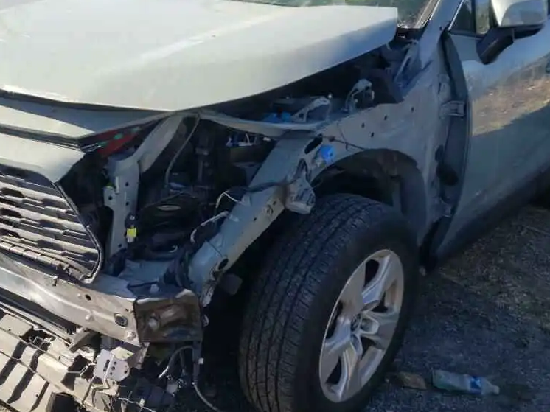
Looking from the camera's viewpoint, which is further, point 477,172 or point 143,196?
point 477,172

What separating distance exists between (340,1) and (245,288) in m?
1.33

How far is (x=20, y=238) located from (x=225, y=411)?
3.50 ft

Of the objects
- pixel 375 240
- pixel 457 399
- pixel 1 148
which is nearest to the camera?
pixel 1 148

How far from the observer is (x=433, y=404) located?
10.1ft

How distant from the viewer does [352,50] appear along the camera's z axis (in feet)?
8.28

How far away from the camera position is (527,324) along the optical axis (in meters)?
3.74

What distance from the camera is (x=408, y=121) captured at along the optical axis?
9.36ft

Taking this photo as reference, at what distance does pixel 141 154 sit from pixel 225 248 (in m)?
0.36

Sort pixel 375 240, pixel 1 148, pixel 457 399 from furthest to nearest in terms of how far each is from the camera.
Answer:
1. pixel 457 399
2. pixel 375 240
3. pixel 1 148

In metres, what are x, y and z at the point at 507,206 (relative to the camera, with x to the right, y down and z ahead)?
(1.14, 0.00, 3.87)

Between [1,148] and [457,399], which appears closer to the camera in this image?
[1,148]

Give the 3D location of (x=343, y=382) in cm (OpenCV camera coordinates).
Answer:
(24, 62, 273)

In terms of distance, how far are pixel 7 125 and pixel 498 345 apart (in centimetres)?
240

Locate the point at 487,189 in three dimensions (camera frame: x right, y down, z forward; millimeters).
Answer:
(963, -76, 3564)

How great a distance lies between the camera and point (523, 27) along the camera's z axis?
123 inches

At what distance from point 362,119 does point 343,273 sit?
1.72 feet

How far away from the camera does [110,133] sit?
7.06 ft

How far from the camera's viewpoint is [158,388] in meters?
2.26

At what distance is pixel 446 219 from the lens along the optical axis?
10.9ft

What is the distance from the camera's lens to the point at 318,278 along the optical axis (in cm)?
241

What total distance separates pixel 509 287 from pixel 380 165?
1.52 m

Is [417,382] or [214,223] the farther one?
[417,382]
